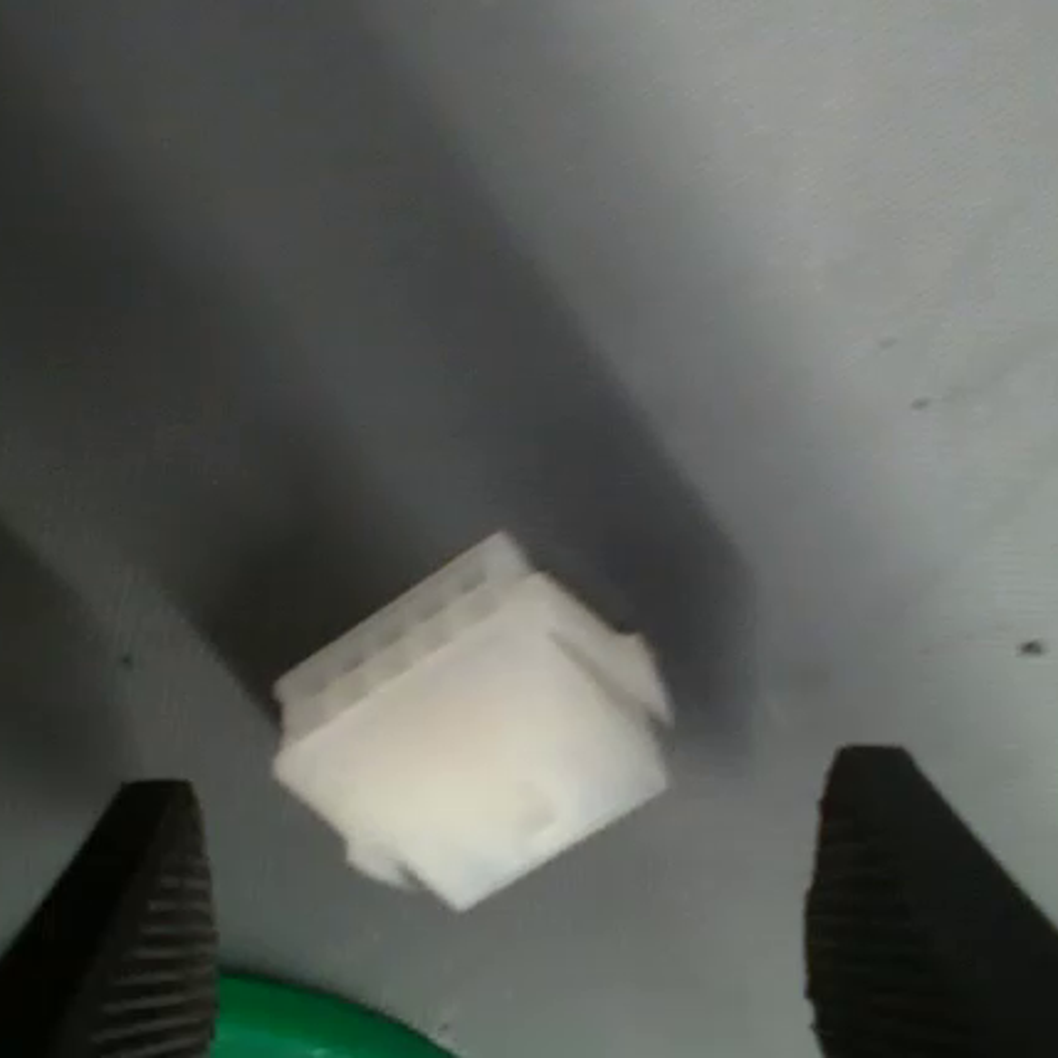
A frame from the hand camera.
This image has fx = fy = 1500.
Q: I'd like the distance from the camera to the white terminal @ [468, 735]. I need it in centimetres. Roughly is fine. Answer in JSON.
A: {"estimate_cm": 13}
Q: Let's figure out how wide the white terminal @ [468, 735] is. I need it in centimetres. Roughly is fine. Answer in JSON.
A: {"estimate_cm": 3}
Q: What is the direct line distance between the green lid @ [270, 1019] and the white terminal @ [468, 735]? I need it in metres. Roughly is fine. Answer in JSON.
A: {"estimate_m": 0.04}
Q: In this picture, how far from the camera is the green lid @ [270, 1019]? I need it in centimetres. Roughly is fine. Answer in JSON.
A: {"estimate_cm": 14}
